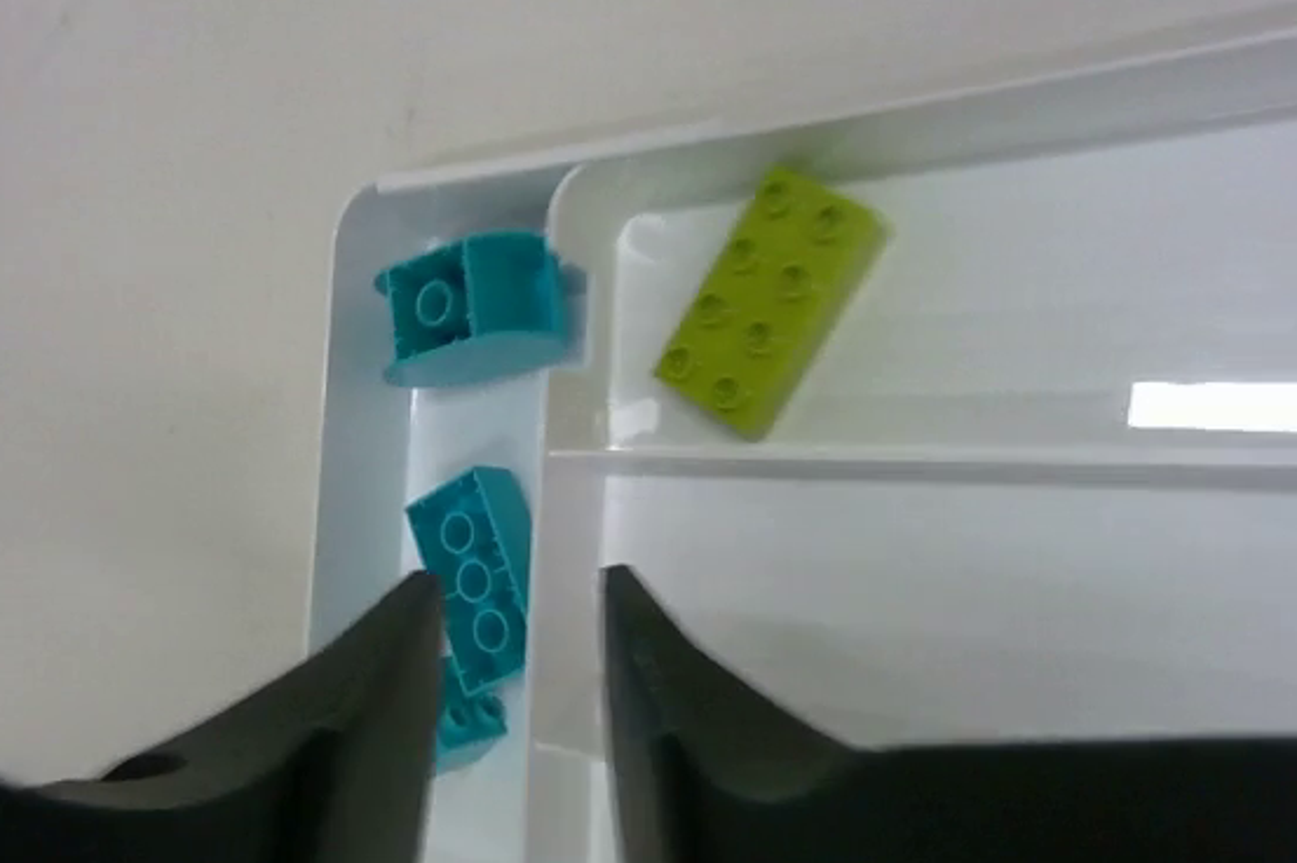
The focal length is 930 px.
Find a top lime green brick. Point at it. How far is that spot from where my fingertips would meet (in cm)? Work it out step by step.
Where the fingertips would meet: pixel (520, 588), depth ≈ 14.9 cm
Top lime green brick: pixel (800, 249), depth ≈ 23.2 cm
Ahead = object depth - fingertip depth = 23.2 - 14.9 = 8.3 cm
Right of the fingertips ≈ 6.7 cm
Down from the fingertips ≈ -7.4 cm
Total distance = √(ahead² + right² + down²) = √(8.3² + 6.7² + (-7.4)²) = 13.0 cm
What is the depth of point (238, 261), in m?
0.392
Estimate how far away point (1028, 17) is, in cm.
22.8
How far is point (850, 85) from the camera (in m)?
0.251
